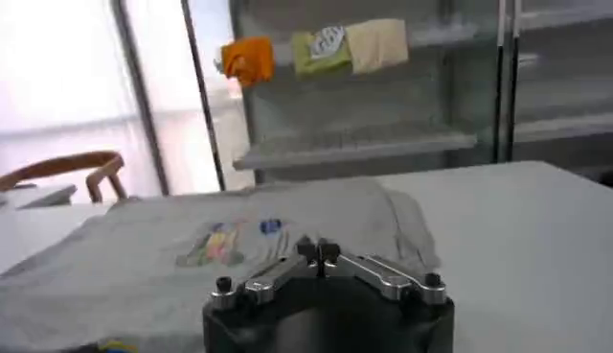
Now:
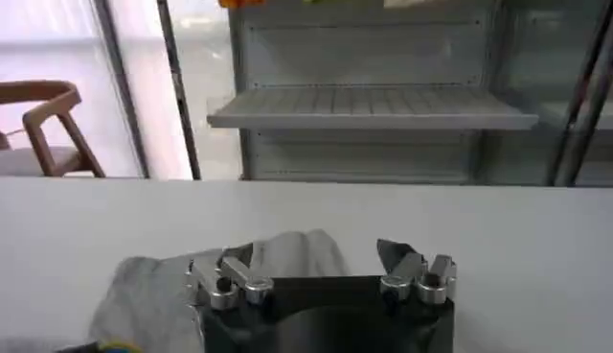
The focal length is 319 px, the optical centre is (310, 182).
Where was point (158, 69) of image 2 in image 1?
[183, 134]
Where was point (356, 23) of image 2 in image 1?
[338, 84]
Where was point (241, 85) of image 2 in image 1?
[254, 139]
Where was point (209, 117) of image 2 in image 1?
[234, 163]
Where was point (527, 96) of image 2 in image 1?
[470, 123]
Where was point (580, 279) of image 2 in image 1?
[443, 197]
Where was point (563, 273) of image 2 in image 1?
[436, 196]
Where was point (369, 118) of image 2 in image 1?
[354, 151]
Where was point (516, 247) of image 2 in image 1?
[419, 191]
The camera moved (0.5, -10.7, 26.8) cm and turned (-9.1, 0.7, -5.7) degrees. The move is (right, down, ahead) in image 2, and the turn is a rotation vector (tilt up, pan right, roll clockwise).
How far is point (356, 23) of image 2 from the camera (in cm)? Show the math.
Same point in image 1: (338, 84)
Lens distortion: small
With the camera's turn undone = (338, 84) rotated by (9.1, -0.7, 5.7) degrees = (349, 29)
Parallax in x = 349 − 356 = -7 px, too small to triangulate
Depth ≈ 110.2 cm
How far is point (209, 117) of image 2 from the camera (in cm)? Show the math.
Same point in image 1: (234, 163)
Lens distortion: small
With the camera's turn undone = (234, 163) rotated by (9.1, -0.7, 5.7) degrees = (233, 103)
Parallax in x = 233 − 209 = 24 px
Pixels from centre = 233 − 310 = -77 px
Depth = (focal length × move right − pixels from centre × move ahead) ÷ parallax = (319 × 0.5 − (-77) × 26.8) ÷ 24 = (159.5 − (-2063.6)) ÷ 24 = 2223.1 ÷ 24 = 92.6 cm
